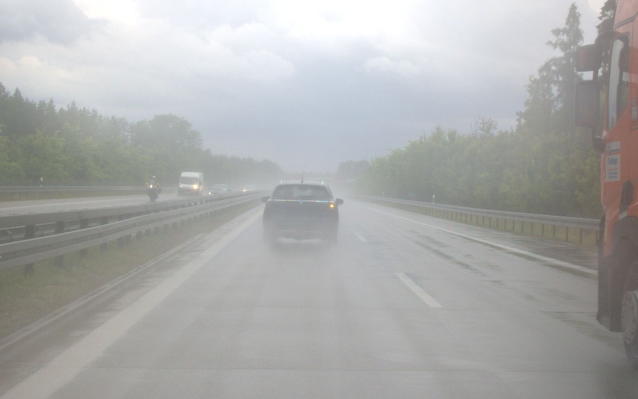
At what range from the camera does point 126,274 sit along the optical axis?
19520 millimetres

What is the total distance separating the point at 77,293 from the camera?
15488 mm

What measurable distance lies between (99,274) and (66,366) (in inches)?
360

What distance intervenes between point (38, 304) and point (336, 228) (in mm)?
12735

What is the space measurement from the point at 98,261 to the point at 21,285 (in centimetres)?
429

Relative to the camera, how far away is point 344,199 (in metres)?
26.8

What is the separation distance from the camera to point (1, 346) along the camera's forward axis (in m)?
11.3

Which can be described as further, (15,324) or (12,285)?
(12,285)

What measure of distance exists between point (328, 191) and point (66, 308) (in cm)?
1289

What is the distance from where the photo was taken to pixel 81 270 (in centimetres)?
1911

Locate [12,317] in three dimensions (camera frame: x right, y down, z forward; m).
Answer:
(-3.37, 1.28, 13.63)

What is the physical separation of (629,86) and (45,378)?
509cm

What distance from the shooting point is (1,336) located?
37.3 feet

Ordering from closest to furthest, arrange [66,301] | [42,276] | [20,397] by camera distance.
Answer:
[20,397], [66,301], [42,276]

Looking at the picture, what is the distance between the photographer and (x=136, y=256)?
2225cm

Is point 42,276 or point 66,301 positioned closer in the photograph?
point 66,301

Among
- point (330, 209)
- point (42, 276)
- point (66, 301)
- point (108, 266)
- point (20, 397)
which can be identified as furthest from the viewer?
point (330, 209)

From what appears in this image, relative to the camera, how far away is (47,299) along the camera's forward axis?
14.9m

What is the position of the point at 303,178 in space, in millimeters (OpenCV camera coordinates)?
(-325, -457, 26820)

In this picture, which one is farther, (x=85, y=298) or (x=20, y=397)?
(x=85, y=298)

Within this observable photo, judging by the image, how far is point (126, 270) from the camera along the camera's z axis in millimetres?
19674

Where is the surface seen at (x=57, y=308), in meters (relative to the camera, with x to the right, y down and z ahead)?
(-3.02, 1.25, 14.33)

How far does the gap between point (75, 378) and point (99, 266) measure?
1021 cm
